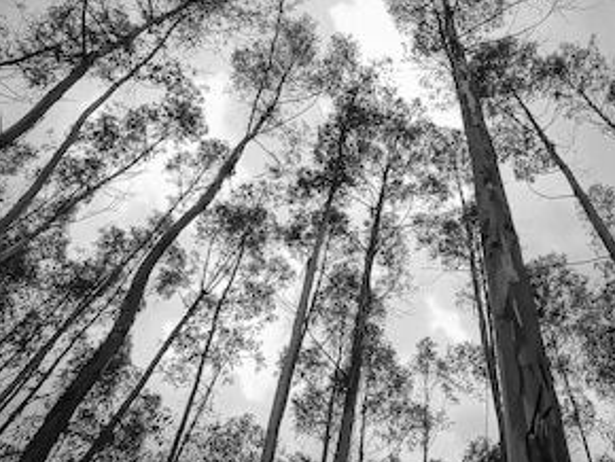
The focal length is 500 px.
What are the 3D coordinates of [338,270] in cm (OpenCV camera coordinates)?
(84, 97, 1158)

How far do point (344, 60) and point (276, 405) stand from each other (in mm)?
7497

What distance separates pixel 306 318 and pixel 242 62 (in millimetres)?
5541

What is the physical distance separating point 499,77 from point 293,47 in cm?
422

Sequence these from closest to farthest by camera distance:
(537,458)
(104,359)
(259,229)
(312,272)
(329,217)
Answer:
1. (537,458)
2. (104,359)
3. (312,272)
4. (329,217)
5. (259,229)

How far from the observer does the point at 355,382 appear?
26.2 feet

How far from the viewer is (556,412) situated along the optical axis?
155 centimetres

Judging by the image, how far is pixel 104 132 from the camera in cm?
1167

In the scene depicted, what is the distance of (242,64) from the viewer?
10.9 meters

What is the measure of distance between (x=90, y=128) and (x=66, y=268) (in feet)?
12.3

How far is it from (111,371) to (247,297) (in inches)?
148

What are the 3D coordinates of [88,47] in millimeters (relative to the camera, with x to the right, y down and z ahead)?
(-2998, -2578, 9062)

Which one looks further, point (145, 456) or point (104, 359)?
point (145, 456)

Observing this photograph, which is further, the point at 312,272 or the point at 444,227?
the point at 444,227

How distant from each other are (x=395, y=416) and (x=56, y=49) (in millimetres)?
9968

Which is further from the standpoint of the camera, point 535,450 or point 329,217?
point 329,217

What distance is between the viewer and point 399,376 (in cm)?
1257

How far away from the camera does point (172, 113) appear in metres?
10.7

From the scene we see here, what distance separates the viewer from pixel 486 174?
314 cm

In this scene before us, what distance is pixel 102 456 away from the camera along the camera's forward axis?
12.8 metres

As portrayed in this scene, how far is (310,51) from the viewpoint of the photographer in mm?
11200

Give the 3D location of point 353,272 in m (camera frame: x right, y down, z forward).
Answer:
(1.19, 1.03, 11.77)

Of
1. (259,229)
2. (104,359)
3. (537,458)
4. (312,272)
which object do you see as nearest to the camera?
(537,458)
